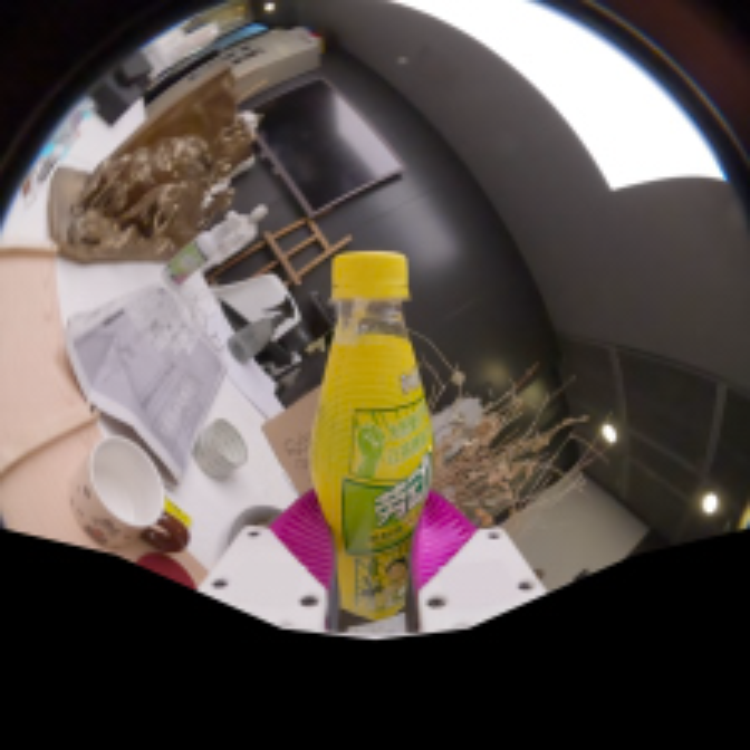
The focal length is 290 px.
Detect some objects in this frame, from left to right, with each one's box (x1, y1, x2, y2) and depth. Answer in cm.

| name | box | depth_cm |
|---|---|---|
| clear plastic bottle | [164, 204, 268, 288] | 53.2 |
| small glass cup | [194, 419, 248, 479] | 37.9 |
| small wooden easel | [208, 218, 352, 285] | 208.8 |
| black monitor | [254, 77, 402, 214] | 186.7 |
| brown cardboard | [265, 388, 321, 496] | 64.1 |

